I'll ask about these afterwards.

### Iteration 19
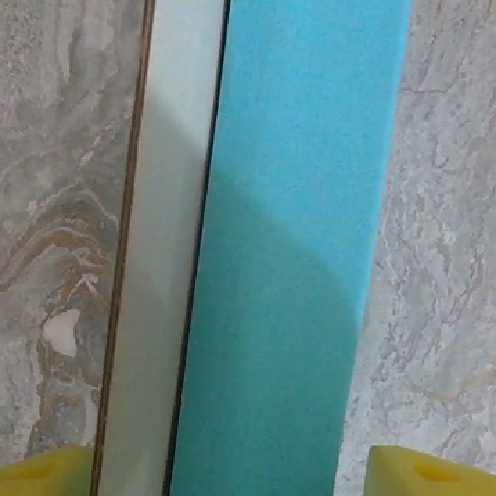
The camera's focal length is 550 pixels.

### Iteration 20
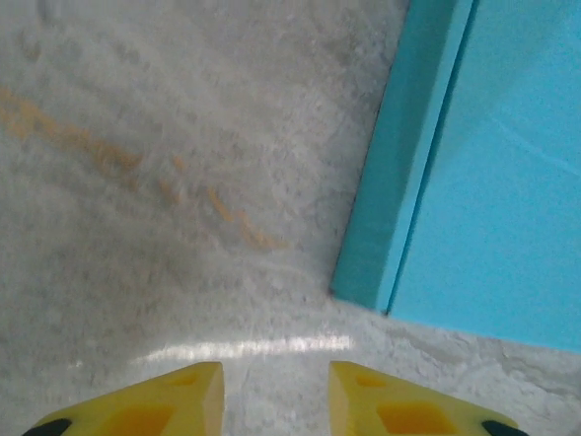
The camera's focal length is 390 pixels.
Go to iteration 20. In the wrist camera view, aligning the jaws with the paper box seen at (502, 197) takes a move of 0.07 m right and 0.03 m up.
